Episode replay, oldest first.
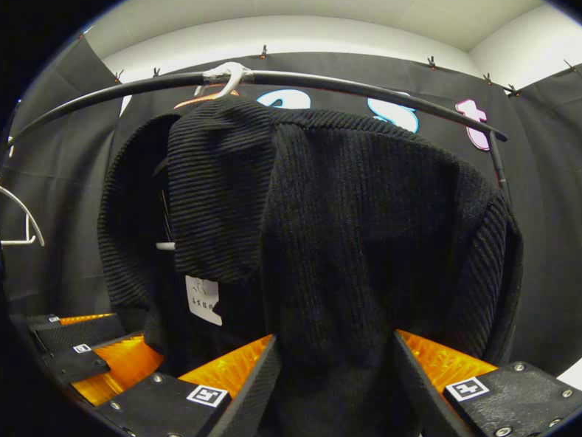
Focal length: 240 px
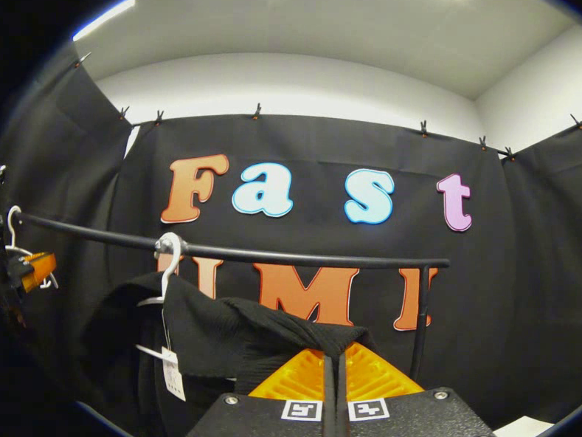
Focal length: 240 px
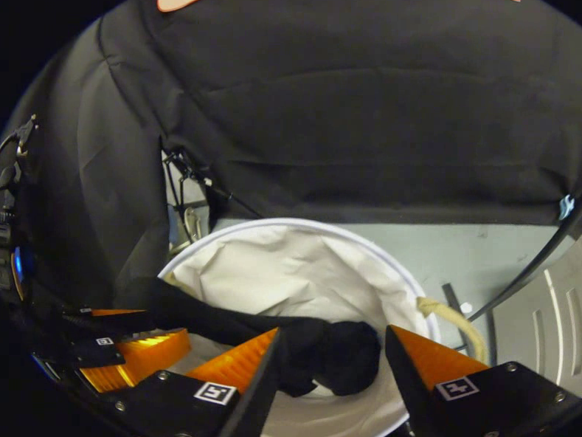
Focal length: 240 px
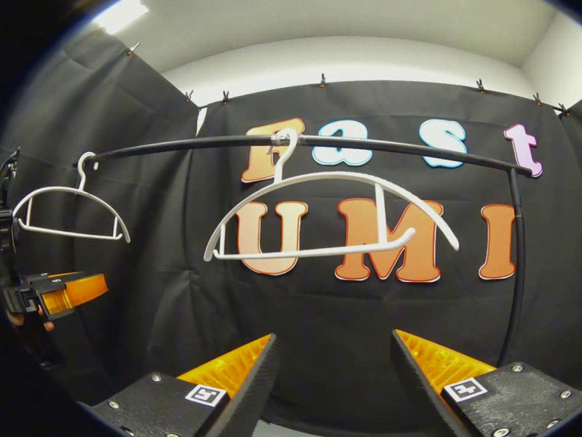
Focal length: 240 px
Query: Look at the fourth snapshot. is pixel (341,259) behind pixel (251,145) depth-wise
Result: Yes
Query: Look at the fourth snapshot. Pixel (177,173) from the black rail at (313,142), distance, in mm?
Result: It's about 987 mm.
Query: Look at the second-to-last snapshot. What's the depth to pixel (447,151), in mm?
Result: Approximately 653 mm.
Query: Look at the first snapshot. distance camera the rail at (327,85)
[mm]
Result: 218 mm, roughly.
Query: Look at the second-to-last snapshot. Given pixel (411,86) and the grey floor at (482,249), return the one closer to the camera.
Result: Pixel (411,86) is closest.
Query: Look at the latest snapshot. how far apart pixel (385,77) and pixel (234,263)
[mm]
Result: About 1345 mm apart.
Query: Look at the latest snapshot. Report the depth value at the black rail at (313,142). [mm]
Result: I'd estimate 328 mm.
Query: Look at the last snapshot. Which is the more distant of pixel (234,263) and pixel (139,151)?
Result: Pixel (234,263), it's more distant.
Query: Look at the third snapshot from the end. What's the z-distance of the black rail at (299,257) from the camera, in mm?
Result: It's about 334 mm away.
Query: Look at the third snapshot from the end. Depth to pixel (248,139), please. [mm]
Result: 1015 mm, roughly.
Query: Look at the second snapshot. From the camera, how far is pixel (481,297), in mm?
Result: 728 mm.
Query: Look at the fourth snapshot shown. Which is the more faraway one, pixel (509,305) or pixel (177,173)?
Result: That's pixel (177,173).
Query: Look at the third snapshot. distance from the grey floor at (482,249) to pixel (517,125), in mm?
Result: It comes to 630 mm.
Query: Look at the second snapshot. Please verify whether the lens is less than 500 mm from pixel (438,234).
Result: No
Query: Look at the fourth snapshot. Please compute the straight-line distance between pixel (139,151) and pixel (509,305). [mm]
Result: Around 1219 mm.
